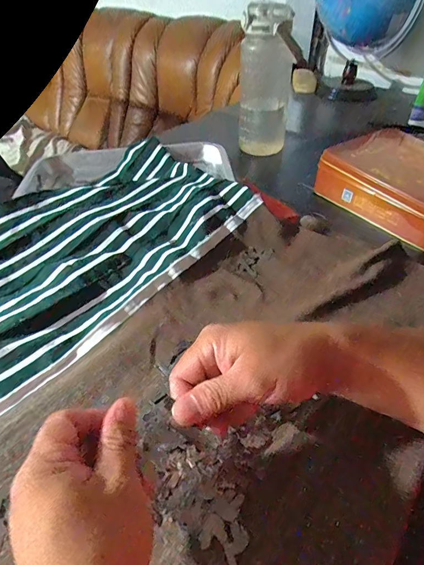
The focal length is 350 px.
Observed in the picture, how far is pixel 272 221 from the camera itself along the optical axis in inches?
20.62

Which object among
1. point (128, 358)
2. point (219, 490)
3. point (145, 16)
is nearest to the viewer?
point (219, 490)

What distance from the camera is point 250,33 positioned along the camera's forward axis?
0.658 meters

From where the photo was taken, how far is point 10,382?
0.351 meters

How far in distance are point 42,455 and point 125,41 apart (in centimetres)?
183.5

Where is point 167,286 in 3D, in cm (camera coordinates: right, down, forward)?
(-5.6, 0.6, 43.9)

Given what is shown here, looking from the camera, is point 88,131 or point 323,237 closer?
point 323,237

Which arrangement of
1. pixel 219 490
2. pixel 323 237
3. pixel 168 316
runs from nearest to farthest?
pixel 219 490
pixel 168 316
pixel 323 237

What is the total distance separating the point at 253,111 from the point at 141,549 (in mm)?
731

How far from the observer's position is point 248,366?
24.0 centimetres

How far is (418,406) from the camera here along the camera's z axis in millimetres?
273

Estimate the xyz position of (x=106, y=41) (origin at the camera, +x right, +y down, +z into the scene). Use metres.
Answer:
(-0.487, -1.112, 1.668)

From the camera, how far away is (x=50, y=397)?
0.337 m

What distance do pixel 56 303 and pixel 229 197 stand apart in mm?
293

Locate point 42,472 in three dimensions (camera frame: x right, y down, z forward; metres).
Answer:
(-0.092, 0.103, 0.189)

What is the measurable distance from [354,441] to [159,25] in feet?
5.510

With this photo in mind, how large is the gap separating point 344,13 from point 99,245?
1.076 m

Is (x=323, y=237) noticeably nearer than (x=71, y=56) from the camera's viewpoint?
Yes

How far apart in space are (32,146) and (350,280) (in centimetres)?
185.2

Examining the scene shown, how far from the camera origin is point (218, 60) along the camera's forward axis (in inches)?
49.21

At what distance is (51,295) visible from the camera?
17.05 inches

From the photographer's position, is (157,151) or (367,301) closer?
(367,301)

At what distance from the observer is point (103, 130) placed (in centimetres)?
183.2
